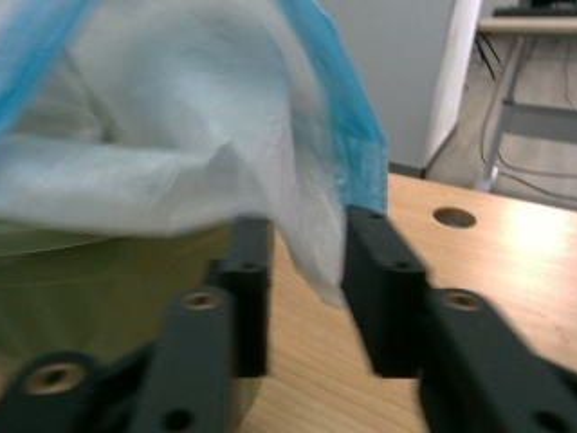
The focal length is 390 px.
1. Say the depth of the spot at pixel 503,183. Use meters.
1.89 meters
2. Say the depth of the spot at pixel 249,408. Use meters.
0.27 meters
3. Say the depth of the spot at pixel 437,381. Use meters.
0.07 meters
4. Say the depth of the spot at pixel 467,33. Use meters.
1.92 meters
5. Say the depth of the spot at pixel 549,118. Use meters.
1.64 meters
